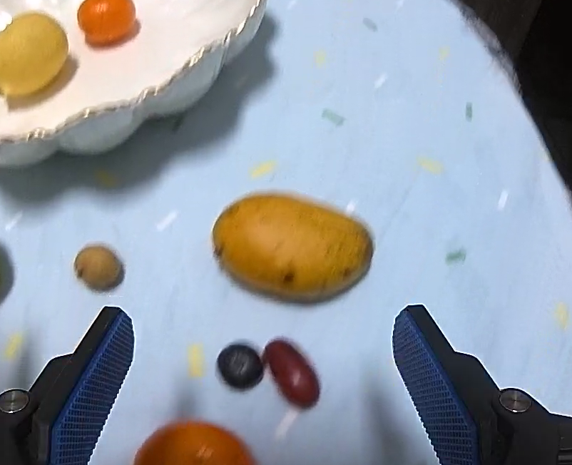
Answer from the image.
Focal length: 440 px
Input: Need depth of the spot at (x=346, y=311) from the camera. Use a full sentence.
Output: The z-distance from the camera to the spot at (x=346, y=311) is 20.9 cm.
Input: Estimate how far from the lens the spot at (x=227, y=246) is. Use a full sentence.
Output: The distance from the camera to the spot at (x=227, y=246) comes out to 19.6 cm.
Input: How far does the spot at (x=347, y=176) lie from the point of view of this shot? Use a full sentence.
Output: The picture puts the spot at (x=347, y=176) at a depth of 24.7 cm.
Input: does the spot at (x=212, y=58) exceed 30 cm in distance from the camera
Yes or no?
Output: no
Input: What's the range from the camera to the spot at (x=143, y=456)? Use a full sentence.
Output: In this image, the depth of the spot at (x=143, y=456) is roughly 14.4 cm.
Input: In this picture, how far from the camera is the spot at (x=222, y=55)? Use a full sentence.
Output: From the lens, the spot at (x=222, y=55) is about 21.3 cm away.
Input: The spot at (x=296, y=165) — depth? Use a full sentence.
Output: In camera coordinates, the spot at (x=296, y=165) has a depth of 25.1 cm.
